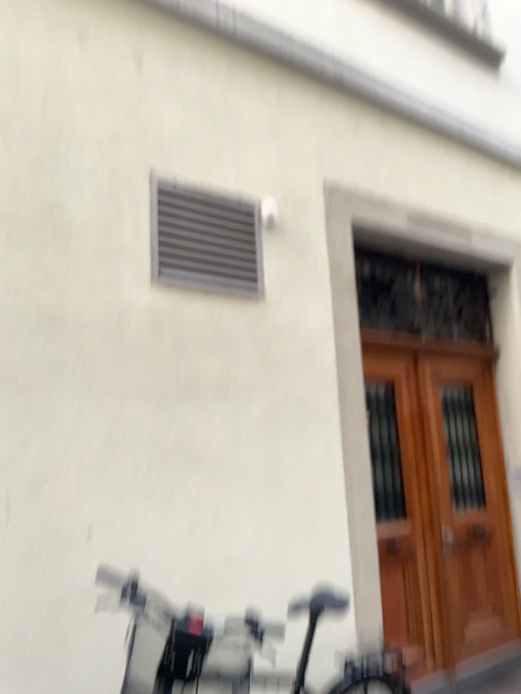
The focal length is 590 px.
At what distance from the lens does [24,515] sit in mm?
2041

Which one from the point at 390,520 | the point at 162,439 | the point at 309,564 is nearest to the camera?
the point at 162,439

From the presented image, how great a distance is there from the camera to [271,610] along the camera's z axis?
2576 millimetres

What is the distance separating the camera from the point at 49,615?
6.65 feet

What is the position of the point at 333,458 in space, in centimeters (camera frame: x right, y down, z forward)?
(36, 56, 292)

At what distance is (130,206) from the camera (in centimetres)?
252

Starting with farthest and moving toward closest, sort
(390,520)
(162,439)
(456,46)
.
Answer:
1. (456,46)
2. (390,520)
3. (162,439)

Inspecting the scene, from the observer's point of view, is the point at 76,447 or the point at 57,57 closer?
the point at 76,447

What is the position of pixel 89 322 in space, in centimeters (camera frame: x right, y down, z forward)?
(-68, -9, 231)

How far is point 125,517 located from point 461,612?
99.4 inches

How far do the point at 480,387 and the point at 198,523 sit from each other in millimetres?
2634

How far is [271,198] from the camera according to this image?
303 centimetres

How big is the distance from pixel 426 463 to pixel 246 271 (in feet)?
6.02

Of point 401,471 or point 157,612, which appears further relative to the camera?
point 401,471

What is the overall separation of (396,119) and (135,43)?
5.92 feet

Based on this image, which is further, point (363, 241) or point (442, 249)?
point (442, 249)

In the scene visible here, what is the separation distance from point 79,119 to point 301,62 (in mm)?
1431

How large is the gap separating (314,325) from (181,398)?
870 millimetres

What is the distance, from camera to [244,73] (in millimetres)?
3082

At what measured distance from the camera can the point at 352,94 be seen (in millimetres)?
3535

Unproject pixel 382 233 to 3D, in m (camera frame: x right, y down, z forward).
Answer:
(0.74, -0.68, 3.58)

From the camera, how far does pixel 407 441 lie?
3.74 metres

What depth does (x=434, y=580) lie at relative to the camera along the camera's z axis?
3621 mm
